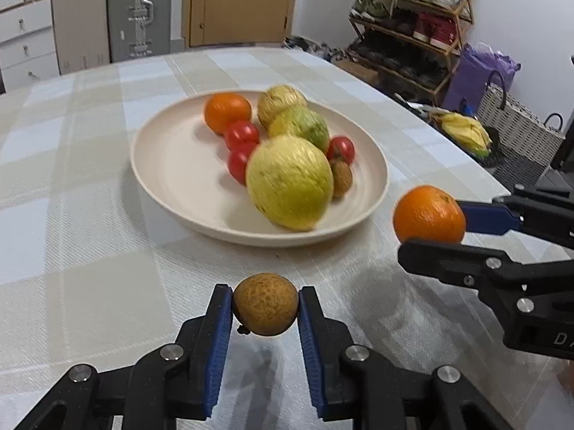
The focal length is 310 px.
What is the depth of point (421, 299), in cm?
19.3
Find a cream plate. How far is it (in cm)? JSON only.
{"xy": [179, 160], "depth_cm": 28.1}
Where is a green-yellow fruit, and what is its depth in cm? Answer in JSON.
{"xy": [290, 176], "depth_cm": 19.5}
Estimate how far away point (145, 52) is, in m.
1.709
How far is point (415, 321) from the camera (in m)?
0.180
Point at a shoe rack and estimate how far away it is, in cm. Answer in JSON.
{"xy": [461, 14], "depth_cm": 122.3}
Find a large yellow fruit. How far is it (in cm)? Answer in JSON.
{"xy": [279, 97], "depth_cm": 30.2}
